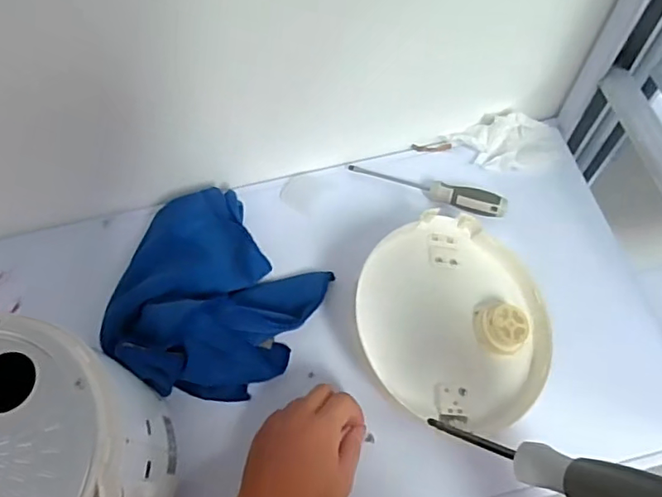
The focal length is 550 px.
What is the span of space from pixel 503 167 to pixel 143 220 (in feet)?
1.422

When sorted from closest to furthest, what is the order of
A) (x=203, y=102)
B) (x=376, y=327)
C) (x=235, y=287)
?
(x=376, y=327)
(x=235, y=287)
(x=203, y=102)

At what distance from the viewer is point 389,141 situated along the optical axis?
684 millimetres

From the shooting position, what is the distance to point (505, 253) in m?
0.582

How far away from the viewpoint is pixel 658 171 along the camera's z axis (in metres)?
0.554

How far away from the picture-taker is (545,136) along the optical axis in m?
0.678

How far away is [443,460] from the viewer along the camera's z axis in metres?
0.534

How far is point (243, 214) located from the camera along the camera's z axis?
24.47 inches

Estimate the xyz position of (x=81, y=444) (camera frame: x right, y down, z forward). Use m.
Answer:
(-0.162, 0.127, 0.353)

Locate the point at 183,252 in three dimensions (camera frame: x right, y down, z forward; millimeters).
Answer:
(-154, 4, 570)

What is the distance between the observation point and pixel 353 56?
0.648 metres

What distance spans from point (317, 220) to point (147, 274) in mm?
197

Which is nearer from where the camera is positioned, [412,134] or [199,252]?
[199,252]

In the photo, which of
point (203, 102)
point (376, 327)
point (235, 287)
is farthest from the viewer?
point (203, 102)

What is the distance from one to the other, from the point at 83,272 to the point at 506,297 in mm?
473

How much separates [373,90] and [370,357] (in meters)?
0.343

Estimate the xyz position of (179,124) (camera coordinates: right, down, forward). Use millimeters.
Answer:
(-177, -145, 639)

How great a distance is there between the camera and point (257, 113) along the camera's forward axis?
0.658 m

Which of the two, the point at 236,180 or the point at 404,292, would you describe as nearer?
the point at 404,292

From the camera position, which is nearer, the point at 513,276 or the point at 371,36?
the point at 513,276

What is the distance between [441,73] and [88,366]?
497 millimetres

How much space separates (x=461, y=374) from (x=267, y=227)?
26.3 centimetres

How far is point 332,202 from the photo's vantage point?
0.646 m
